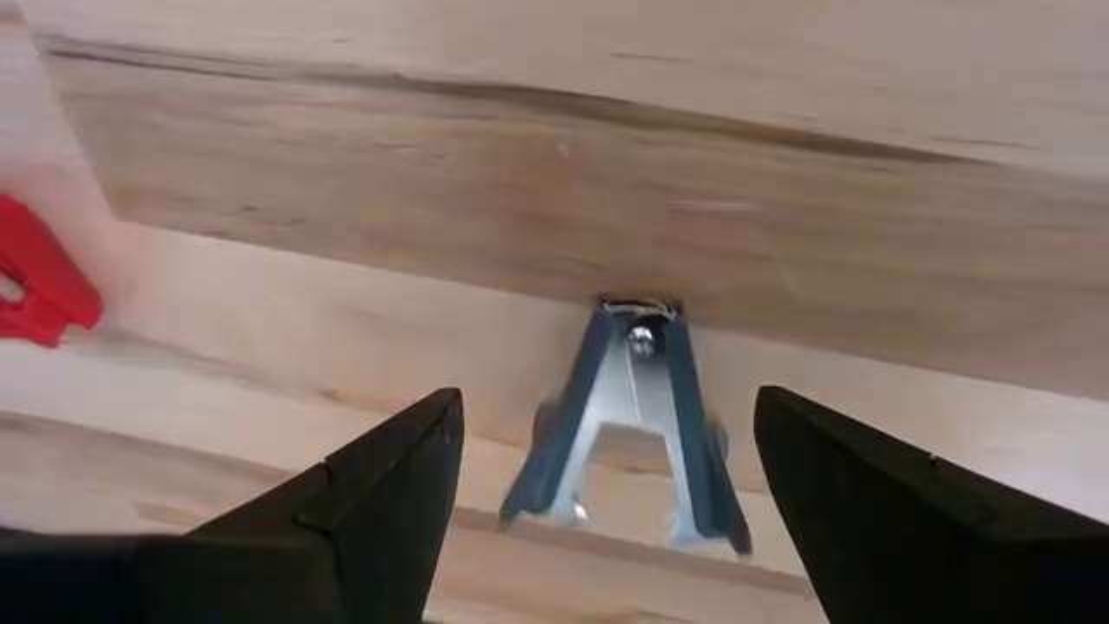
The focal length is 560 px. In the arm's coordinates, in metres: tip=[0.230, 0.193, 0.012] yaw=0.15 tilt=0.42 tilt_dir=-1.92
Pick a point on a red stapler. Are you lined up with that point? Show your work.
Red stapler: pixel (47, 295)
Where the gripper would land: (621, 403)
Offset right in the picture ≈ -0.129 m
Offset up in the picture ≈ 0.006 m
Picture right, in the arm's axes = (cos(yaw), sin(yaw)) = (cos(0.15), sin(0.15)) = (0.989, 0.149)
Picture up, in the arm's axes = (-sin(yaw), cos(yaw)) = (-0.149, 0.989)
Move = offset right × picture right + offset up × picture up = -0.129 × (0.989, 0.149) + 0.006 × (-0.149, 0.989) = (-0.128, -0.013) m
Goal = tip + move = (0.230, 0.193) + (-0.128, -0.013) = (0.102, 0.180) m
Distance to move = √((-0.128)² + (-0.013)²) = 0.129 m
Lined up (within 0.02 m)? 0.129 ≥ 0.02, so no
